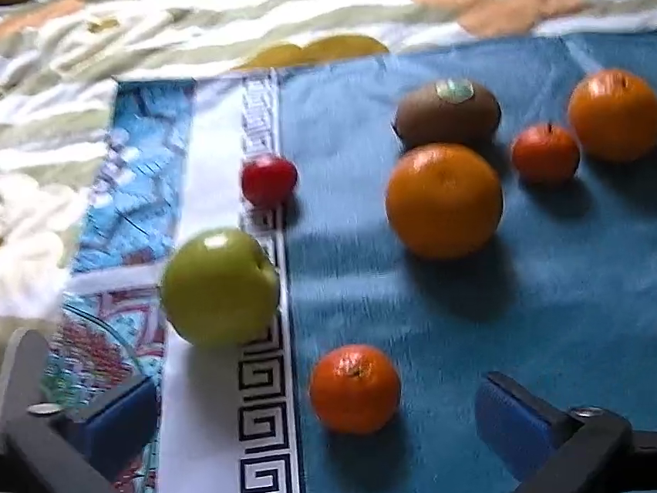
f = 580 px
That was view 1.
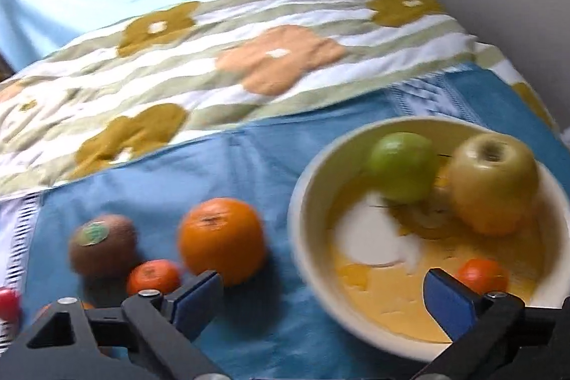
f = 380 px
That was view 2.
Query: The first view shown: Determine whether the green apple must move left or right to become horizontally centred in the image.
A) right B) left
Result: A
